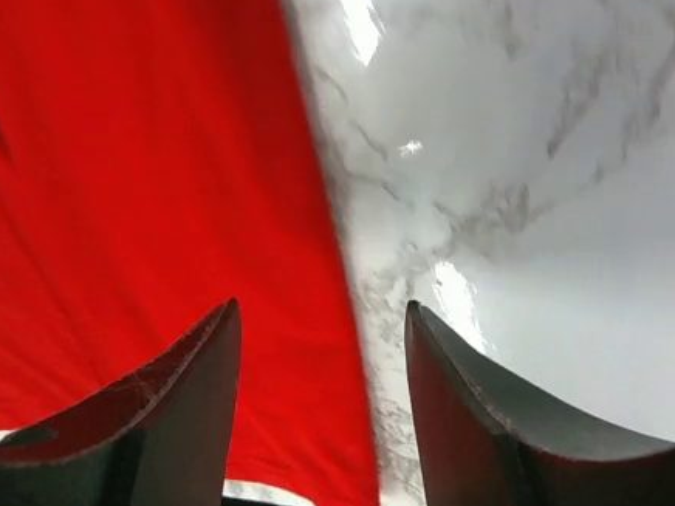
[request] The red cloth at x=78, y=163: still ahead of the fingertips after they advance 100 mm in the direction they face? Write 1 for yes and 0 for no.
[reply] 0
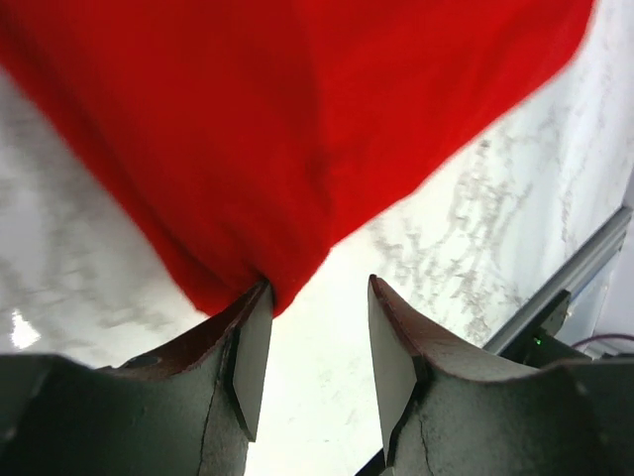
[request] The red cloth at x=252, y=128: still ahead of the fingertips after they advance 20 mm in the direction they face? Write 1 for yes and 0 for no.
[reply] 1
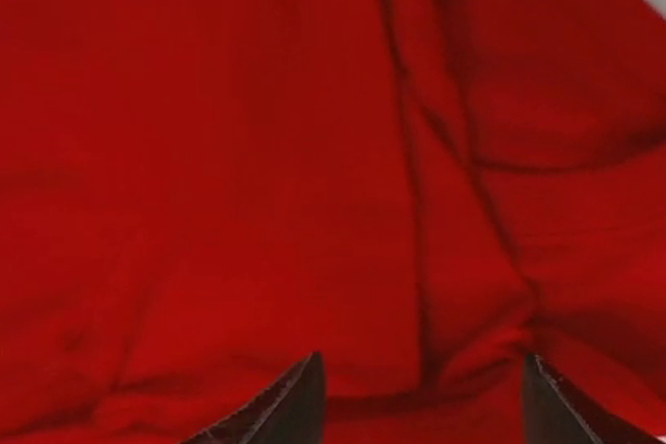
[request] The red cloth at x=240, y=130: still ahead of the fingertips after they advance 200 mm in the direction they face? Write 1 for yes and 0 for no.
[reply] 0
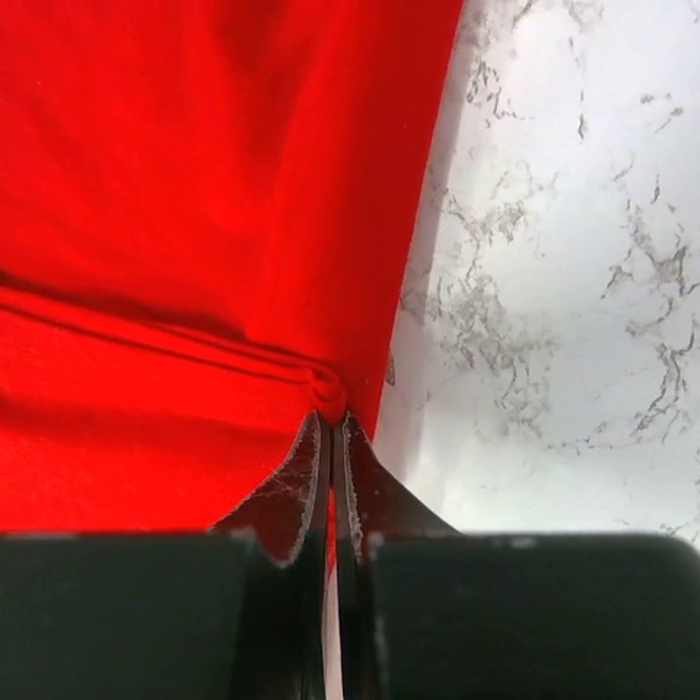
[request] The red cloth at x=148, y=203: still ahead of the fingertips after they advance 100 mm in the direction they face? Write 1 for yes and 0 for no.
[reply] 0
